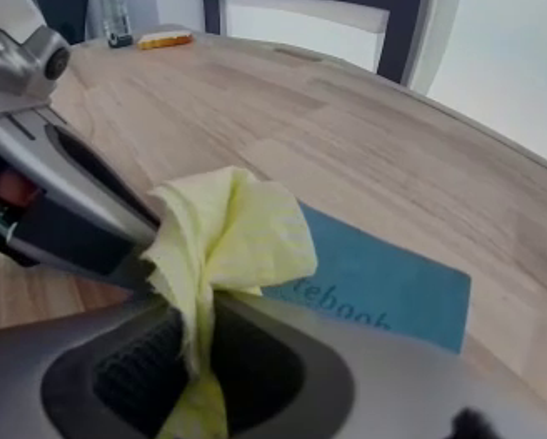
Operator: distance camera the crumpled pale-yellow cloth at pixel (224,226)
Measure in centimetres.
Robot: roughly 11.1 cm
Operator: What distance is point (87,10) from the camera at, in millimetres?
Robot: roughly 792 mm
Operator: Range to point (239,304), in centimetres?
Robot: roughly 9.8 cm
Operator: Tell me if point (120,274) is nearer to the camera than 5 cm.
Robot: no
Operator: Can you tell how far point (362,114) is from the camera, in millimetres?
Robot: roughly 288 mm
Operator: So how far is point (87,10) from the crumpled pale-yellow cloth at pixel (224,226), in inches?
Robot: roughly 62.1 in
